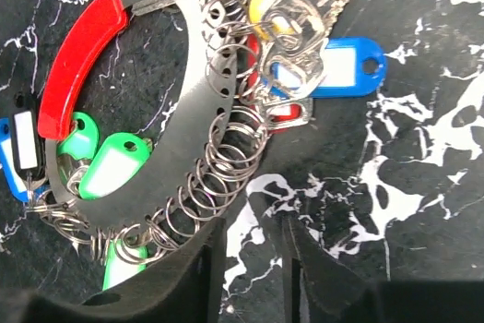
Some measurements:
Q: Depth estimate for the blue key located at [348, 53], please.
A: 150 millimetres
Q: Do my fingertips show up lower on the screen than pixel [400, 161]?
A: Yes
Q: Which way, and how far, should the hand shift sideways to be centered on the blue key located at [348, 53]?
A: Right by 37 millimetres
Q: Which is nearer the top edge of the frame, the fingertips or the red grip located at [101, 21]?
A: The red grip located at [101, 21]
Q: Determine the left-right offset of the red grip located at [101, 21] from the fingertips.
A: Left by 68 millimetres
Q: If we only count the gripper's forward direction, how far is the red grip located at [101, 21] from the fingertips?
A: 87 millimetres
